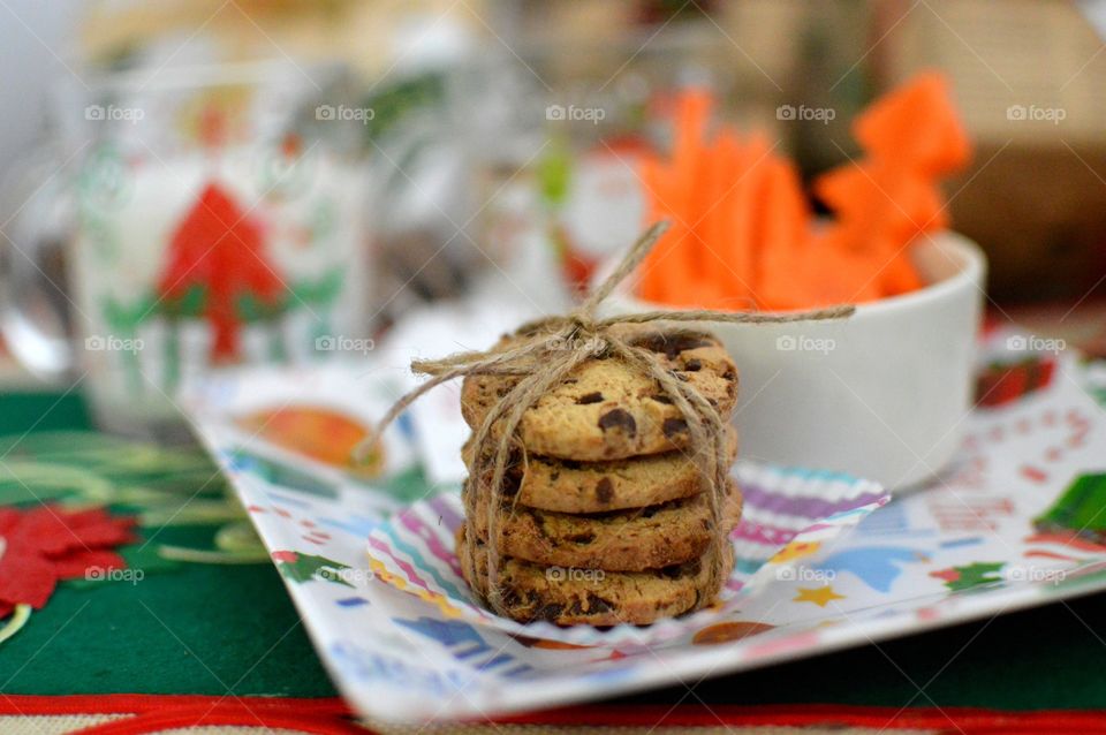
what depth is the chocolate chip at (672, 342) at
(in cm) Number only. 35.5
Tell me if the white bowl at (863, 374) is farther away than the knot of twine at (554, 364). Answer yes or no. Yes.
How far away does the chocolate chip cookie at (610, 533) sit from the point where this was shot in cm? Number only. 31.8
